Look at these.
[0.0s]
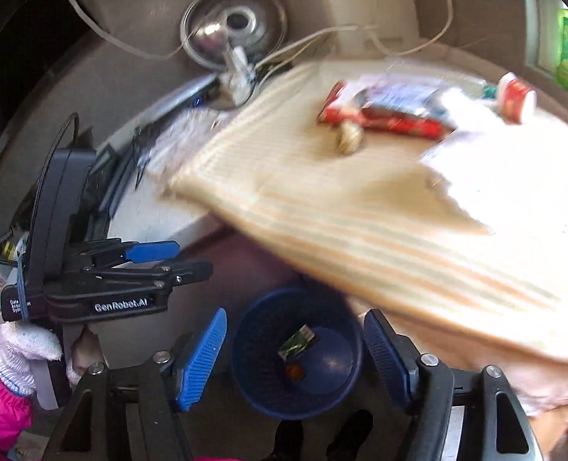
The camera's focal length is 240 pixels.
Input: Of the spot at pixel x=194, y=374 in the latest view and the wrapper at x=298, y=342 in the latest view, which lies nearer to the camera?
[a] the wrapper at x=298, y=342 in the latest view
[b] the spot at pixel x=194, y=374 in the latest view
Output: [b] the spot at pixel x=194, y=374 in the latest view
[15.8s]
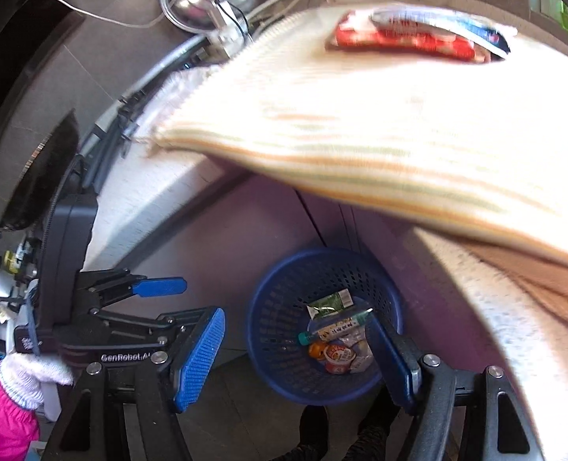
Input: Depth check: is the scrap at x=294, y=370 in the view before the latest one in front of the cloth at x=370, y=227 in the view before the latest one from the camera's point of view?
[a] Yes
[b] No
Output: [b] No
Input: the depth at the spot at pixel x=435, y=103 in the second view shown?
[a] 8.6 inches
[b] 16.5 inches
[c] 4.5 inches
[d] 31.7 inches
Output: [c] 4.5 inches
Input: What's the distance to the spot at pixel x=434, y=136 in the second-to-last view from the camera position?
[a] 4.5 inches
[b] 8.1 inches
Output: [b] 8.1 inches
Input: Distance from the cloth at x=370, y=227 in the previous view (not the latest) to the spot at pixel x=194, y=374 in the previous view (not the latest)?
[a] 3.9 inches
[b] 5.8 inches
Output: [b] 5.8 inches
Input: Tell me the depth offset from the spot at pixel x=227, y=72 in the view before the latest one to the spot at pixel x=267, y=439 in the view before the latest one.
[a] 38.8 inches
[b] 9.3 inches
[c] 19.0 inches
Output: [b] 9.3 inches
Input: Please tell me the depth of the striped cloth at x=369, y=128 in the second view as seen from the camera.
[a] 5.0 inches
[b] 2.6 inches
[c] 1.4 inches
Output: [a] 5.0 inches
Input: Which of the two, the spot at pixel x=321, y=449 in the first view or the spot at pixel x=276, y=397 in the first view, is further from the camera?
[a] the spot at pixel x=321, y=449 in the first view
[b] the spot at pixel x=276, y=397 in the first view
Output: [a] the spot at pixel x=321, y=449 in the first view
